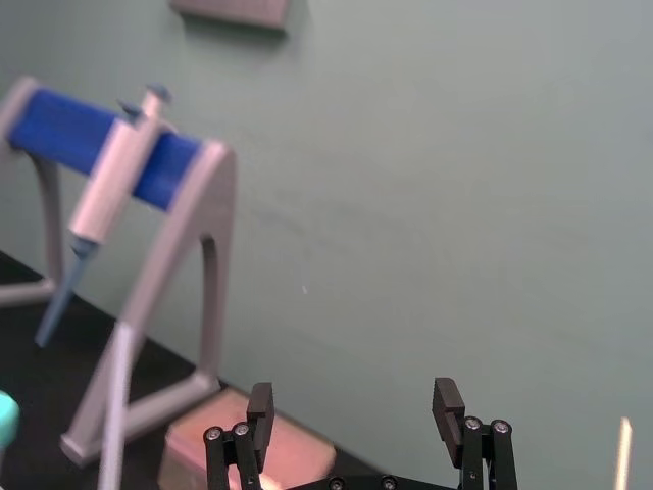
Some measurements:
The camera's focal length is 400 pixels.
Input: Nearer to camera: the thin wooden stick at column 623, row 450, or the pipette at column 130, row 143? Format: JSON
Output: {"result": "thin wooden stick"}
